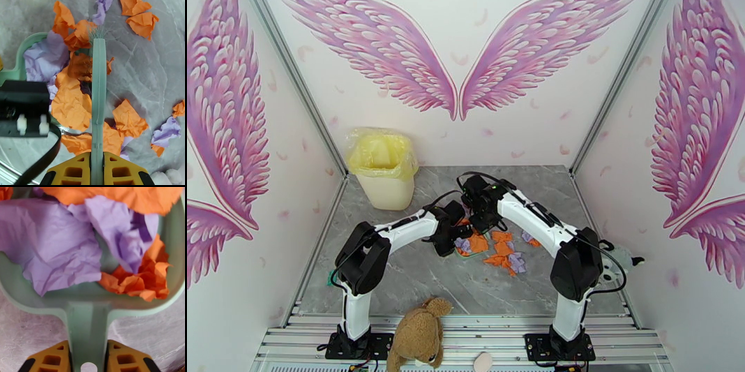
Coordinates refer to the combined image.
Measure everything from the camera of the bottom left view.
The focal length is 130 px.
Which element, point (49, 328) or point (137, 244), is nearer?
point (137, 244)

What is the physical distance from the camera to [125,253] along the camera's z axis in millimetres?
66

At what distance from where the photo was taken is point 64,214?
6.9cm

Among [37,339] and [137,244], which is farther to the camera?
[37,339]

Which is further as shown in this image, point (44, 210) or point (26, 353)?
point (26, 353)

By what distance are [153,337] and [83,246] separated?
0.387ft

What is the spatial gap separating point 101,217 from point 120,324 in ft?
0.31

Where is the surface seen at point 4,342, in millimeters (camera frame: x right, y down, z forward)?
(-137, 97, 141)

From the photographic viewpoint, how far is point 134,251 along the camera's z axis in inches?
2.45

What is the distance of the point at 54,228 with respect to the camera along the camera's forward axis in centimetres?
7.1

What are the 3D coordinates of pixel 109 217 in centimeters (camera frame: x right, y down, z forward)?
(0.9, -3.3, 6.1)

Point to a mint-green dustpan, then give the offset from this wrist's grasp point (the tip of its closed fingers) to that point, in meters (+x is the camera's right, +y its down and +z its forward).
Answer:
(181, 262), offset (0.058, -0.062, -0.021)

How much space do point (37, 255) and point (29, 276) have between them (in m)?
0.02

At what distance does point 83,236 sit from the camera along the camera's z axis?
0.08 m

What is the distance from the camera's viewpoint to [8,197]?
0.06m

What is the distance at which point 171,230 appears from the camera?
76 millimetres

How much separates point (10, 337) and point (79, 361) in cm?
12.7

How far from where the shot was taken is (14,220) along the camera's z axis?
0.06m
